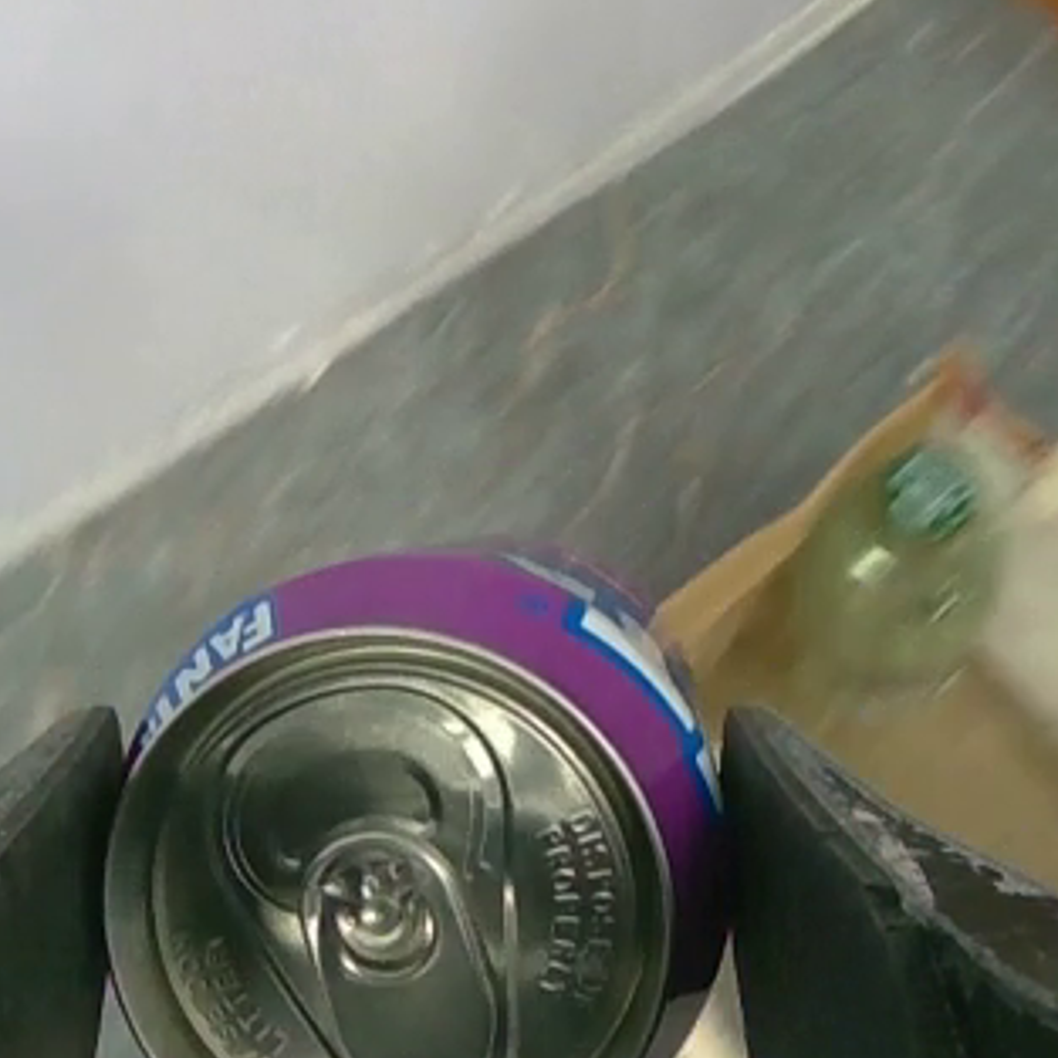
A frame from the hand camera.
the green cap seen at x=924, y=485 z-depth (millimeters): 361
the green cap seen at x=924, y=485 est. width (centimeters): 2.5
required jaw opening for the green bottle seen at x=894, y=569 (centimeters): 5.9
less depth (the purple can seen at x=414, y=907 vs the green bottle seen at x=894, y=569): purple can
